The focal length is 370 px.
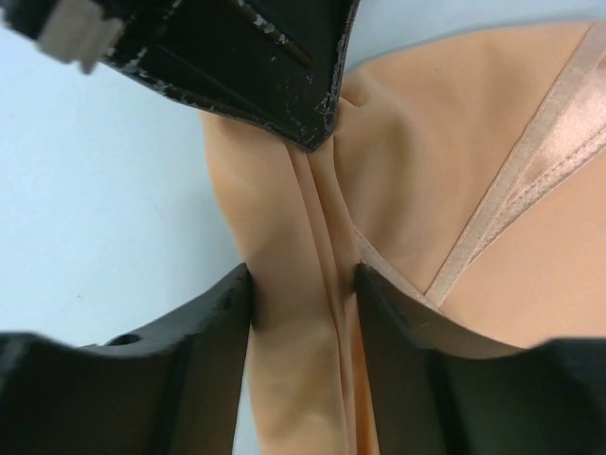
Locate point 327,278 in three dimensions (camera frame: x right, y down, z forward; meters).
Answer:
(0.007, 0.017, 0.135)

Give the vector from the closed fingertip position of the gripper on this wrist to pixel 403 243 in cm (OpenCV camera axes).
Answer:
(4.1, -1.2, 0.2)

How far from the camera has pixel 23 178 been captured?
0.139 meters

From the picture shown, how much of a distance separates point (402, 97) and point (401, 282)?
0.244ft

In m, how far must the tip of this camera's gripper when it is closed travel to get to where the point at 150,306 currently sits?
0.065

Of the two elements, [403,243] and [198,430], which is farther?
[403,243]

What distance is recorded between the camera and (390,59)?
0.463 feet

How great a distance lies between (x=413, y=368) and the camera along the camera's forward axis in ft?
0.248

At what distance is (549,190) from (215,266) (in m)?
0.145

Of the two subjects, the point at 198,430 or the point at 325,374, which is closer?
the point at 198,430

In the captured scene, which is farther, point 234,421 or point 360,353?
point 360,353

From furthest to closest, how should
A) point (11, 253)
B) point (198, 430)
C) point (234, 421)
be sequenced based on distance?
point (11, 253) → point (234, 421) → point (198, 430)

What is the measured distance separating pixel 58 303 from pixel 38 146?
0.202 ft

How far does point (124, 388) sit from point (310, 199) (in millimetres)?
91

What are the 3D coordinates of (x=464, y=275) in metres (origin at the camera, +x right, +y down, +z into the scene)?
(0.069, 0.020, 0.162)

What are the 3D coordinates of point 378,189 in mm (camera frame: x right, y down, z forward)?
(27, -16, 144)

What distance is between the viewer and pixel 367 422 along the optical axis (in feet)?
0.489

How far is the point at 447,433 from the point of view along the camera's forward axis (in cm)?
6.4

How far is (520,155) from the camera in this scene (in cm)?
15.3

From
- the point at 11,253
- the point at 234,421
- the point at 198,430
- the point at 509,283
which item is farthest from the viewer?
the point at 509,283

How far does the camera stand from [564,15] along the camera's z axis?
0.508 ft

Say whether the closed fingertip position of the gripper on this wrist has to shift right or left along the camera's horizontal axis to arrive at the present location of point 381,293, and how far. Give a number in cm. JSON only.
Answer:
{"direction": "right", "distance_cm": 2.3}

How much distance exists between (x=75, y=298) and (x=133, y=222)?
3.9 cm

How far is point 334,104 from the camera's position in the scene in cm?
11.9

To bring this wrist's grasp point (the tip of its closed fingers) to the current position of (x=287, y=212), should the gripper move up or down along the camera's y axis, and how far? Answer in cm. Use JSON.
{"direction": "up", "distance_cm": 2.3}

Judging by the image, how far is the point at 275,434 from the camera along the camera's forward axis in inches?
5.70

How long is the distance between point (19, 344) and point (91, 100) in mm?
129
